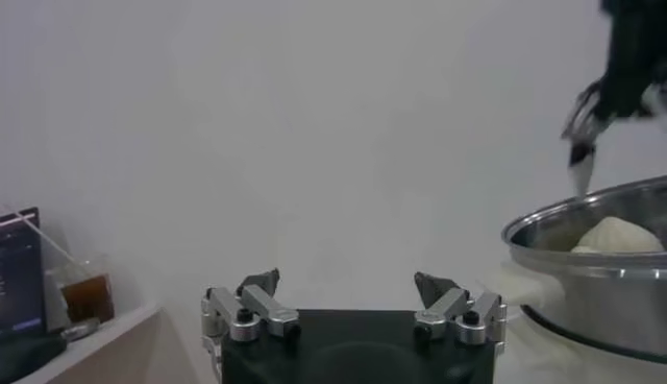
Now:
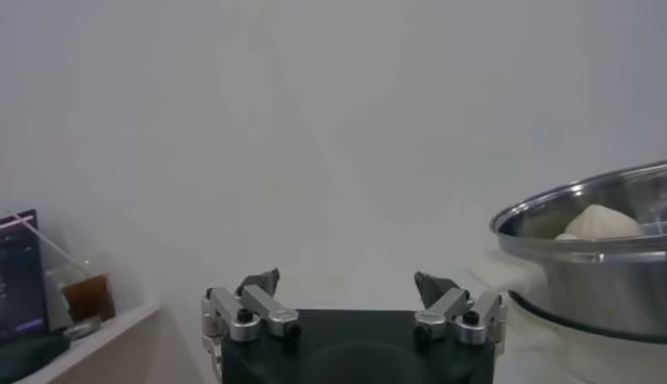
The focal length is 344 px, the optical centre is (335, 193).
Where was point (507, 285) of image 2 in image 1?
[520, 298]
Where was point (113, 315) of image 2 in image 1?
[111, 317]
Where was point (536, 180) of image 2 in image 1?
[546, 189]
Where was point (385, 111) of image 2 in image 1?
[393, 116]
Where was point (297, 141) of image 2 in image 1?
[303, 144]
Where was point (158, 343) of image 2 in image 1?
[157, 346]
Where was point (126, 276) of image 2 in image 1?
[127, 276]
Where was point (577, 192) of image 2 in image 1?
[593, 203]
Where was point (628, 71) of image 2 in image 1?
hidden
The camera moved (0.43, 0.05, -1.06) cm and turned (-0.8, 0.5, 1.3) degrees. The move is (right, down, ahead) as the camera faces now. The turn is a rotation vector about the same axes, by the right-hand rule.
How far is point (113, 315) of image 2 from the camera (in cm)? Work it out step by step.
Same point in image 1: (111, 317)
Lens distortion: small
Corrected for the turn = (111, 317) rotated by (0.8, -0.5, -1.3) degrees = (111, 317)
Shift in x = 111 - 113 = -2 px, too small to triangulate
Estimated depth: about 65.6 cm
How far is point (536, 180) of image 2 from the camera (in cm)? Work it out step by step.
Same point in image 1: (546, 189)
Lens distortion: small
Corrected for the turn = (546, 189) rotated by (0.8, -0.5, -1.3) degrees = (542, 180)
Shift in x = 542 - 536 = 6 px, too small to triangulate
Estimated depth: about 63.2 cm
